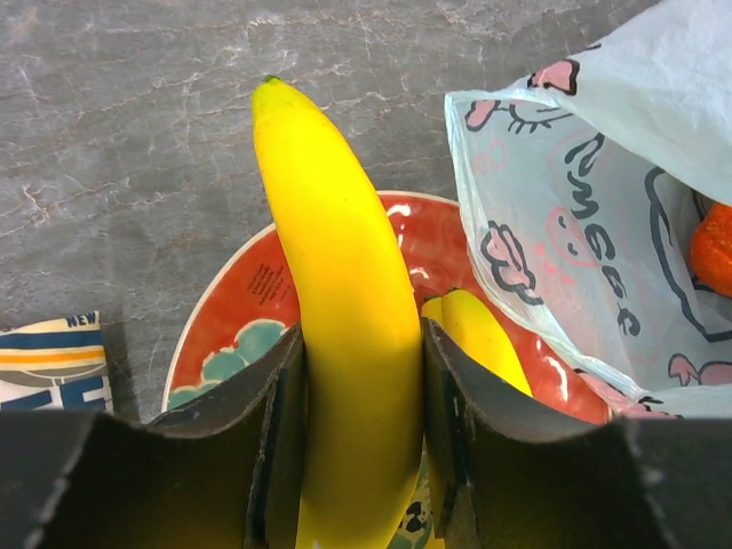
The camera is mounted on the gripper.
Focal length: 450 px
sensor-to-grey table at (137, 126) distance	0.241 m.
the long banana at (337, 263) or the surface at (279, 31) nearer camera	The long banana at (337, 263).
far object the surface at (482, 420) vs the red-rimmed plate at (229, 308)	The red-rimmed plate at (229, 308).
the surface at (577, 64) range from camera	0.159 m.
the surface at (38, 61) z distance from camera	0.239 m.
depth to the surface at (317, 26)	0.268 m.
the surface at (154, 394) or the surface at (372, 329) farther away	The surface at (154, 394).
